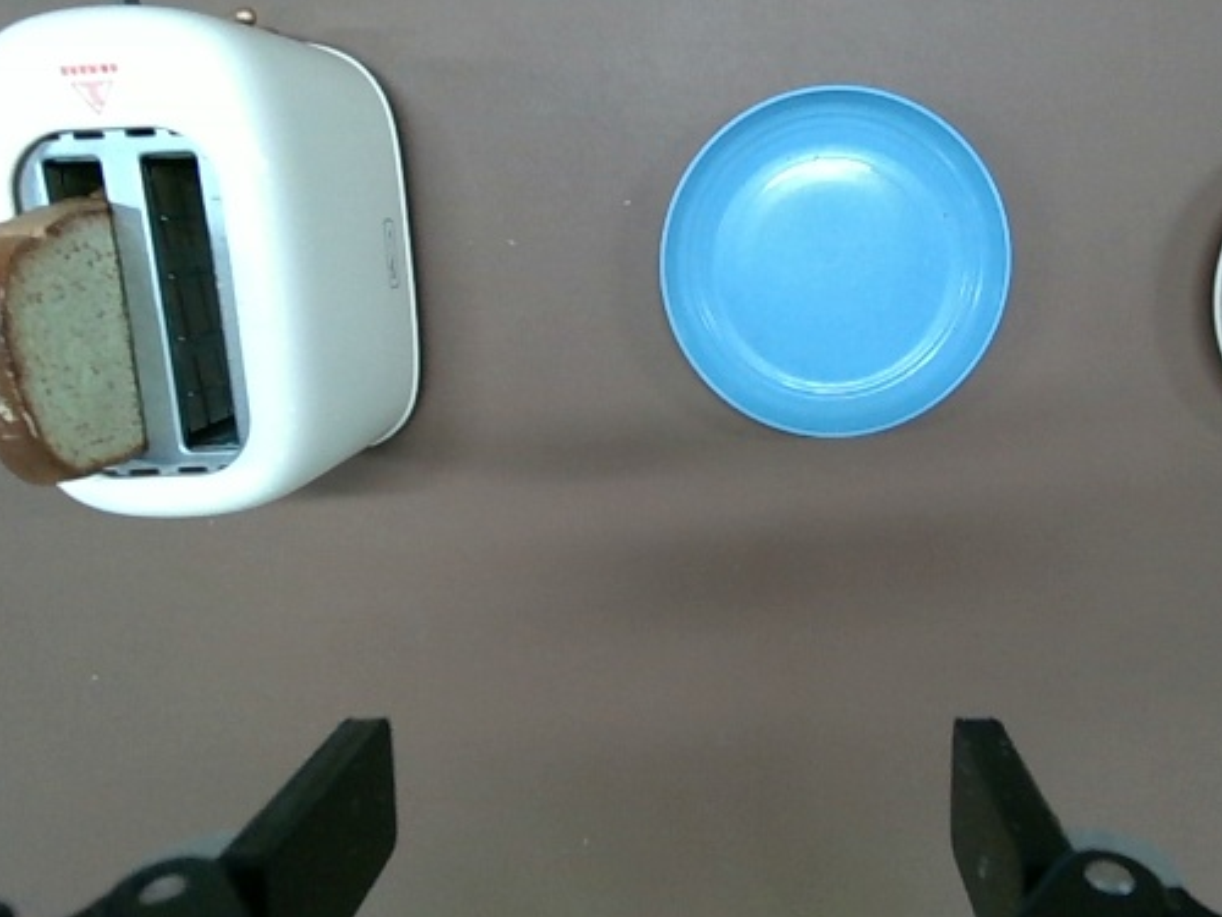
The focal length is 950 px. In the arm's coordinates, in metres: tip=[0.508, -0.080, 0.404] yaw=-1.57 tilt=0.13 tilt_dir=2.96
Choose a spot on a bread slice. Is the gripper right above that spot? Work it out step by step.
Bread slice: at (35, 294)
Going straight down, the gripper lands at: (735, 335)
Offset right in the picture ≈ -0.258 m
Offset up in the picture ≈ 0.055 m
Picture right, in the arm's axes = (cos(yaw), sin(yaw)) = (cos(-1.57), sin(-1.57)) = (0.001, -1.000)
Picture up, in the arm's axes = (-sin(yaw), cos(yaw)) = (1.000, 0.001)
Move = offset right * picture right + offset up * picture up = -0.258 * (0.001, -1.000) + 0.055 * (1.000, 0.001) = (0.055, 0.258) m
Target = tip + move = (0.508, -0.080) + (0.055, 0.258) = (0.563, 0.178) m
Length of the move = sqrt(0.055^2 + 0.258^2) = 0.264 m
Lined up (within 0.02 m)? 0.264 >= 0.02, so no
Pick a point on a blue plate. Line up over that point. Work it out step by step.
Blue plate: at (834, 233)
Going straight down, the gripper lands at: (735, 335)
Offset right in the picture ≈ 0.059 m
Offset up in the picture ≈ 0.059 m
Picture right, in the arm's axes = (cos(yaw), sin(yaw)) = (cos(-1.57), sin(-1.57)) = (0.001, -1.000)
Picture up, in the arm's axes = (-sin(yaw), cos(yaw)) = (1.000, 0.001)
Move = offset right * picture right + offset up * picture up = 0.059 * (0.001, -1.000) + 0.059 * (1.000, 0.001) = (0.059, -0.059) m
Target = tip + move = (0.508, -0.080) + (0.059, -0.059) = (0.567, -0.139) m
Length of the move = sqrt(0.059^2 + (-0.059)^2) = 0.083 m
Lined up to begin with (within 0.02 m)? 0.083 >= 0.02, so no
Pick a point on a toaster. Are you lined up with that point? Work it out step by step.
Toaster: at (235, 143)
Going straight down, the gripper lands at: (735, 335)
Offset right in the picture ≈ -0.205 m
Offset up in the picture ≈ 0.111 m
Picture right, in the arm's axes = (cos(yaw), sin(yaw)) = (cos(-1.57), sin(-1.57)) = (0.001, -1.000)
Picture up, in the arm's axes = (-sin(yaw), cos(yaw)) = (1.000, 0.001)
Move = offset right * picture right + offset up * picture up = -0.205 * (0.001, -1.000) + 0.111 * (1.000, 0.001) = (0.111, 0.205) m
Target = tip + move = (0.508, -0.080) + (0.111, 0.205) = (0.619, 0.125) m
Length of the move = sqrt(0.111^2 + 0.205^2) = 0.233 m
Lined up (within 0.02 m)? 0.233 >= 0.02, so no
